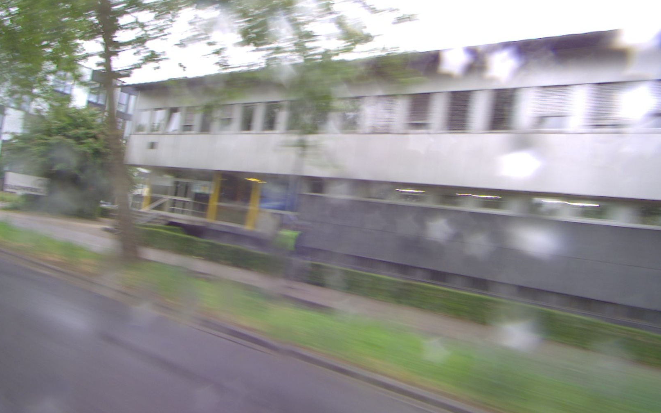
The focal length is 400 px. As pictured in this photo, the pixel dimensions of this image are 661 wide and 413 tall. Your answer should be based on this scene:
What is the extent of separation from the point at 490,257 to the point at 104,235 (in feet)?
52.9

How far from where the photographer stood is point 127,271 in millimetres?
7946

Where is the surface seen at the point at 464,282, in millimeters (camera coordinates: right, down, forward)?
(4848, 2688, 14788)

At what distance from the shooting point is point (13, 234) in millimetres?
10682

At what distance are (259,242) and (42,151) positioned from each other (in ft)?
60.8

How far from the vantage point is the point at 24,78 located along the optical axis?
854 inches

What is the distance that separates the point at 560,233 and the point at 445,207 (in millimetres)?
3844

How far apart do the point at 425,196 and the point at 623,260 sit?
647 centimetres

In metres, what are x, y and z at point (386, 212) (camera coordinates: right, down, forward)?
(2.28, 0.25, 16.59)

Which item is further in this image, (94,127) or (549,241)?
(94,127)

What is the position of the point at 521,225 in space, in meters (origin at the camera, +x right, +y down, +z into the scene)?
(6.52, 0.63, 14.06)

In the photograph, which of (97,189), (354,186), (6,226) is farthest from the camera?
(97,189)

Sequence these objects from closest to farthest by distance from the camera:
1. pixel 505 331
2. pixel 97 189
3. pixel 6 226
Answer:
pixel 505 331 → pixel 6 226 → pixel 97 189

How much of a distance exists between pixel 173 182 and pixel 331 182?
445 inches

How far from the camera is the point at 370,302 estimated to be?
1021 cm

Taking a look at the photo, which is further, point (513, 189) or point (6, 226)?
point (513, 189)

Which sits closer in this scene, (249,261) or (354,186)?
(249,261)

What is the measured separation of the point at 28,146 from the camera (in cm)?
2759

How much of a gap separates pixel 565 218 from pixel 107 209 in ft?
116

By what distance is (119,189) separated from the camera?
8.32 meters

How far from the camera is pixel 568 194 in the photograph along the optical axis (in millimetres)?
13389

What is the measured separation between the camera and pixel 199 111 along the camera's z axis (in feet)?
30.4

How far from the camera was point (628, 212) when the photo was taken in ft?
41.7
